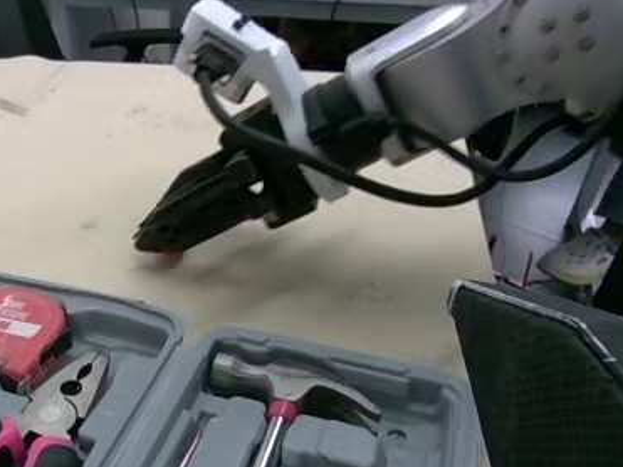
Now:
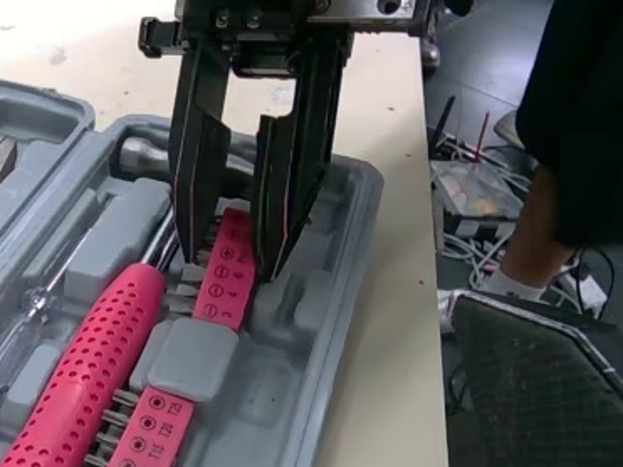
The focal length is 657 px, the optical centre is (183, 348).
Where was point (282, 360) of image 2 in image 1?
out of view
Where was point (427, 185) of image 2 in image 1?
hidden
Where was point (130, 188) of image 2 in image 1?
[225, 407]
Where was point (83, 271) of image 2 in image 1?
out of view
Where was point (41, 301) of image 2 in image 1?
out of view
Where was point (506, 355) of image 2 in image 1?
on the gripper
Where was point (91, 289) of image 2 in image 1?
out of view
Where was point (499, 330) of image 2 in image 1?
on the gripper
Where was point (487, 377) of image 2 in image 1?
on the gripper
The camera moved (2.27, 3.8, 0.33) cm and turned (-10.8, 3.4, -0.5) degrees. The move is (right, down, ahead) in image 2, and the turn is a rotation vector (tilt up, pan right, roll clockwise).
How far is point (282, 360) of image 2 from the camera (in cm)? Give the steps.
Match in image 1: out of view, so can't triangulate
Depth by eye ≈ 21.9 cm
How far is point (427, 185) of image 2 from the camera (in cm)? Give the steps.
Match in image 1: hidden, so can't triangulate
Depth by eye ≈ 31.4 cm
